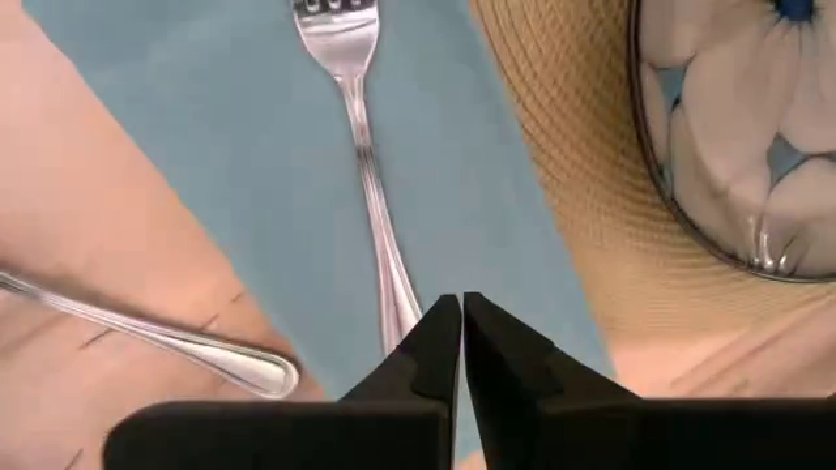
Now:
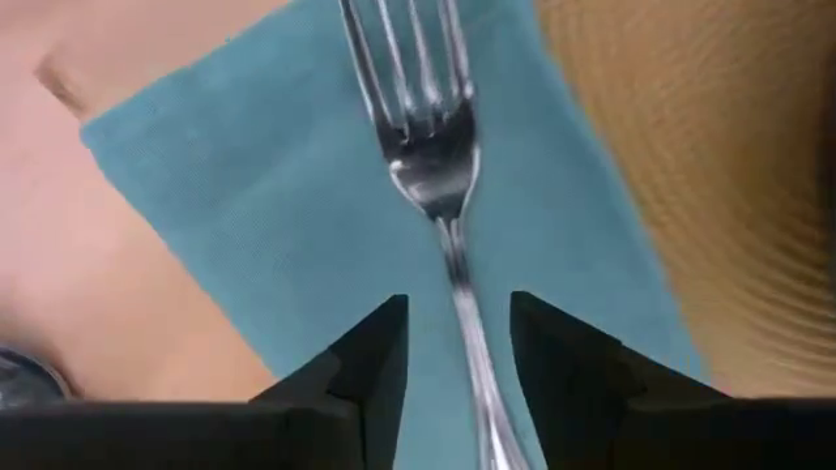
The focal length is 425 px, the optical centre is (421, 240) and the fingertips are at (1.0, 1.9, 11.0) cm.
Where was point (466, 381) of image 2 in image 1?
[369, 239]
